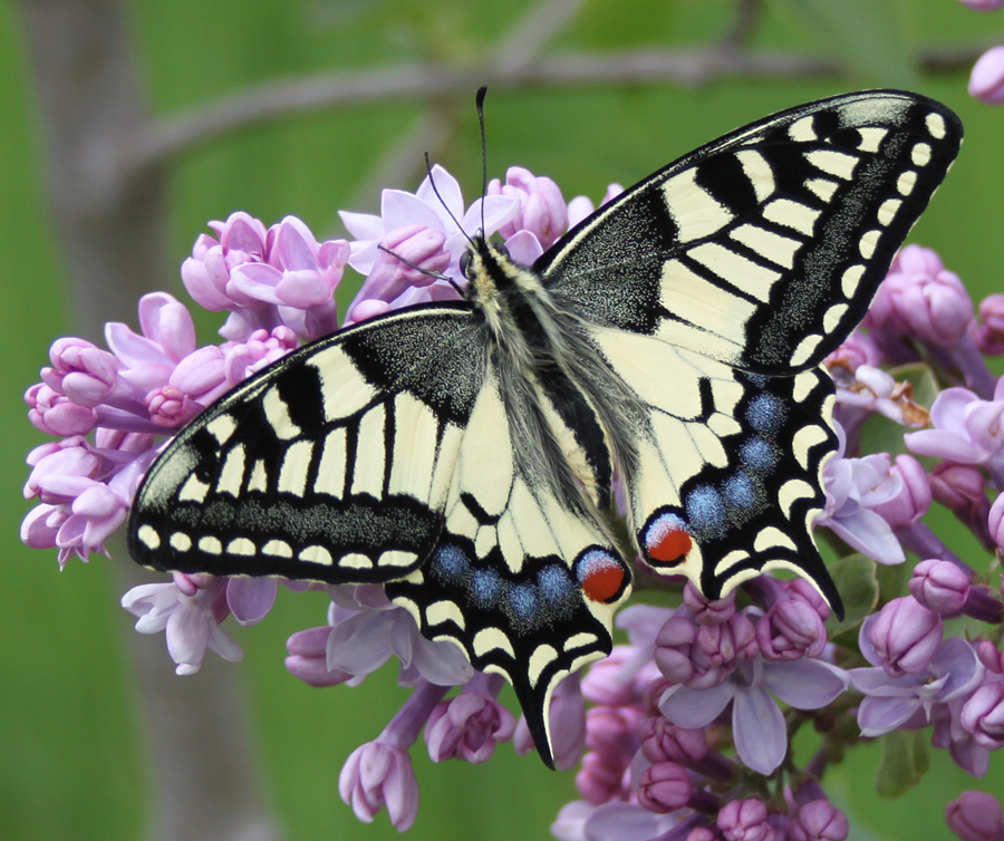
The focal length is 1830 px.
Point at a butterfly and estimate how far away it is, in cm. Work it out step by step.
Pixel: (575, 403)
Opposite edges: (145, 564), (959, 141)
Size in the image = √((959 − 145)² + (564 − 141)²) = 917 px
Actual size ≈ 7.3 cm
Distance from the camera = focal length × actual size ÷ size in the image = 1830 × 7.3 ÷ 917 = 14.6 cm
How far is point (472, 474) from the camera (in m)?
0.150
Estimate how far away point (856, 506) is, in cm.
14.5
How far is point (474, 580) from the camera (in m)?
0.146
